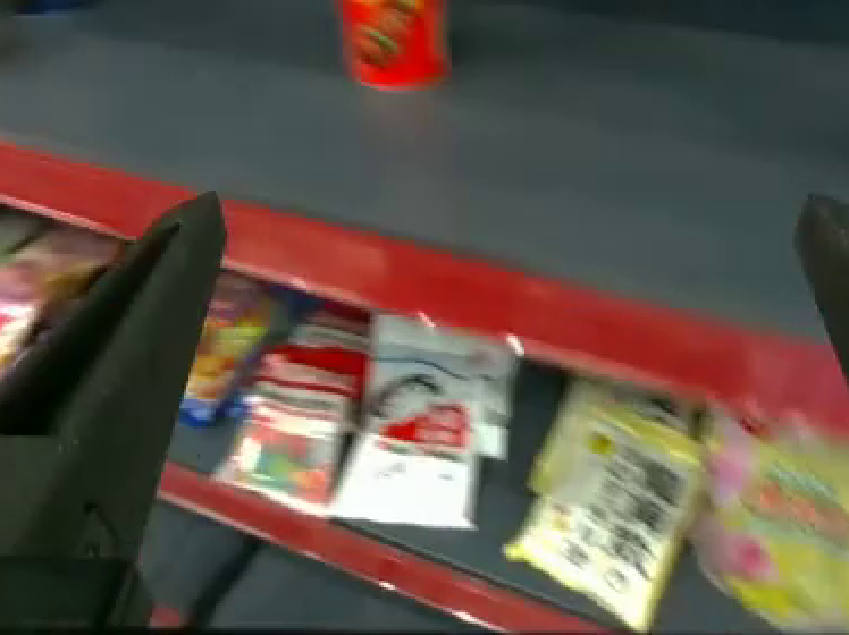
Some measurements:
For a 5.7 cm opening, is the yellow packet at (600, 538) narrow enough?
no
